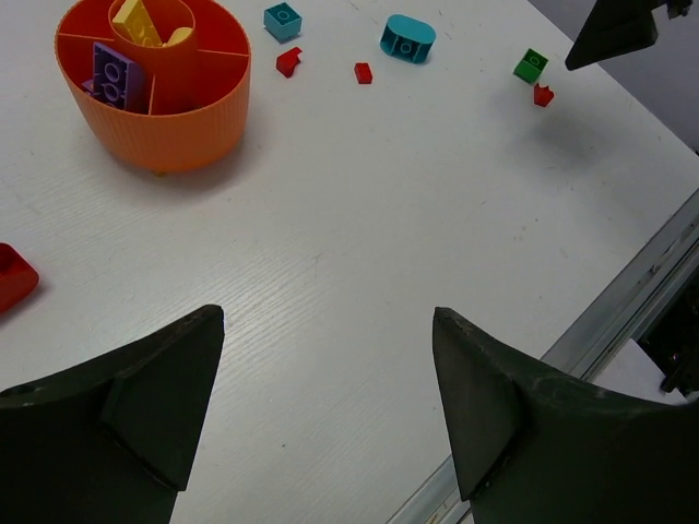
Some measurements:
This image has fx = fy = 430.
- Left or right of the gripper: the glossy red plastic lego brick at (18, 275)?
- left
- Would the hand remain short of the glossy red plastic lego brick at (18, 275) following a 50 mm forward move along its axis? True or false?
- true
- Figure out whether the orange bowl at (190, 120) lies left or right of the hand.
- left
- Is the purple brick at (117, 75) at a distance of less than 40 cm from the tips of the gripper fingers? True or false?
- true
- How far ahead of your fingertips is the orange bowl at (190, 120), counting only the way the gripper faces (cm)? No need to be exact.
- around 21 cm
